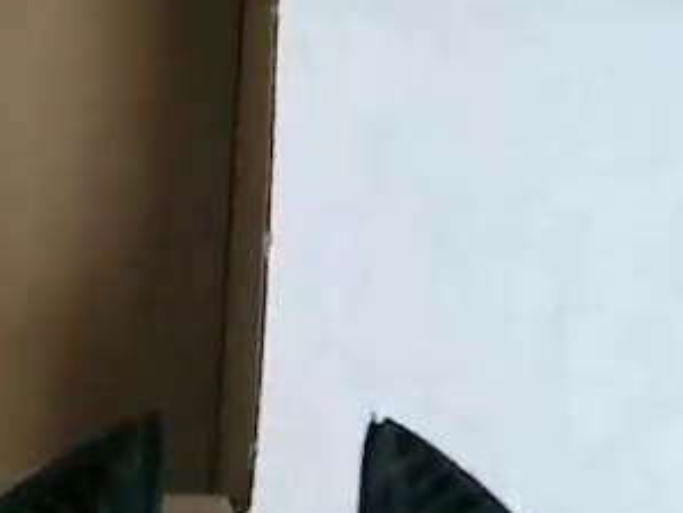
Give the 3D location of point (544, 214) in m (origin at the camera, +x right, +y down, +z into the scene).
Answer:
(0.043, -0.009, 0.229)

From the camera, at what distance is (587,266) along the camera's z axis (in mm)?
226

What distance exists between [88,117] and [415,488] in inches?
5.16

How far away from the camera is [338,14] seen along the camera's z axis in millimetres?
241

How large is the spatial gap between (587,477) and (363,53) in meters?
0.104

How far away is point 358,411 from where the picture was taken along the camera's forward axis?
8.03 inches

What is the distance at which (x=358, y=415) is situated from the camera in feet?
0.667

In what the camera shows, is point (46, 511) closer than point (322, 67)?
Yes

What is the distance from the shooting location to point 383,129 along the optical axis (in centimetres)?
23.1

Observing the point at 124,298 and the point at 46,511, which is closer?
the point at 46,511

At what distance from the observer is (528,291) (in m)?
0.221

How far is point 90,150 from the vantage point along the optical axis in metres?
0.217

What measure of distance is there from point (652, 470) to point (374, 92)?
3.88 inches

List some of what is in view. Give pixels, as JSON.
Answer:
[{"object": "box wall", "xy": [246, 117]}]

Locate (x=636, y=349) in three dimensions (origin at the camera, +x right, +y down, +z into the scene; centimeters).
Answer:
(6.0, 1.9, 22.0)

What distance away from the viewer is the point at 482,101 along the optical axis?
0.781 ft

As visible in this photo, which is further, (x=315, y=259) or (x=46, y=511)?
(x=315, y=259)

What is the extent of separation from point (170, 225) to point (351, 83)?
5.4 cm
